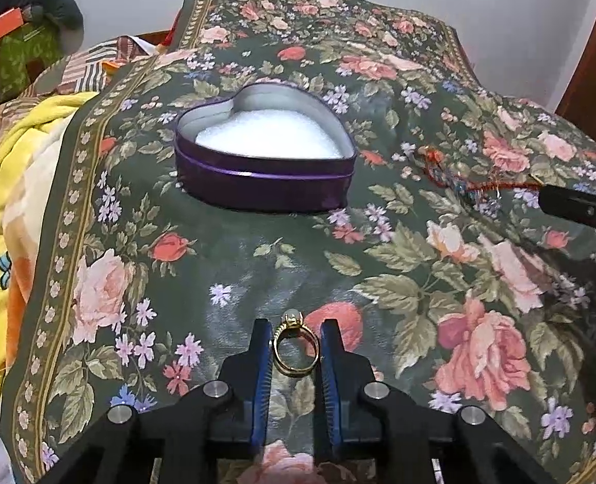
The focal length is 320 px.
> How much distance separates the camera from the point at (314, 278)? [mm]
Somewhere near 142 mm.
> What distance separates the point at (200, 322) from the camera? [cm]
That's 12.8 cm.
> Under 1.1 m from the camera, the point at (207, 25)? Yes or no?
yes
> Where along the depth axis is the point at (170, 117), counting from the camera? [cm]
The depth is 21.0 cm.
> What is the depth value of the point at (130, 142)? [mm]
197 mm from the camera.
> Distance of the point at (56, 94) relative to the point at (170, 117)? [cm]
Roughly 81.3 cm.
